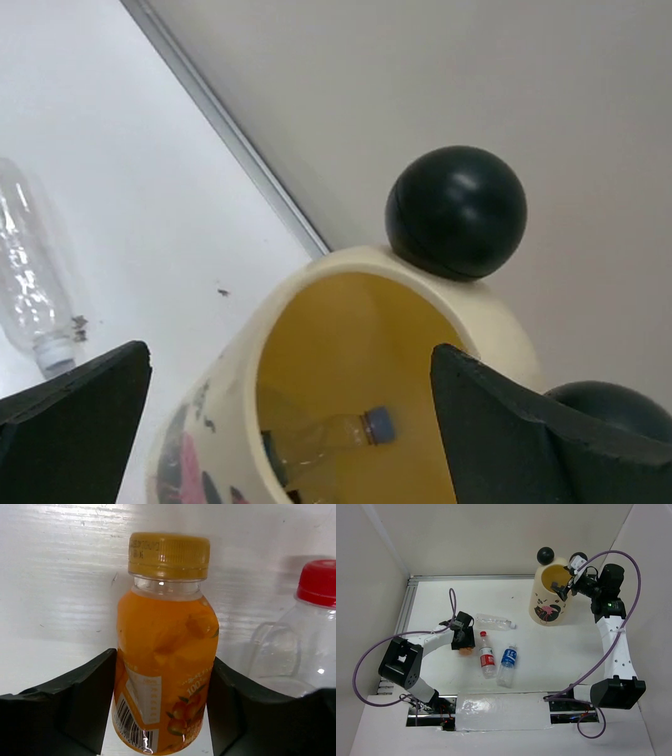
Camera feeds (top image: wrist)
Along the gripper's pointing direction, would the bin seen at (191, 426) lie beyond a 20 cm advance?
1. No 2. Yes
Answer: 1. No
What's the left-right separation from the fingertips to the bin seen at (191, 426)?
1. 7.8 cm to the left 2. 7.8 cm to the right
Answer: 1. 7.8 cm to the left
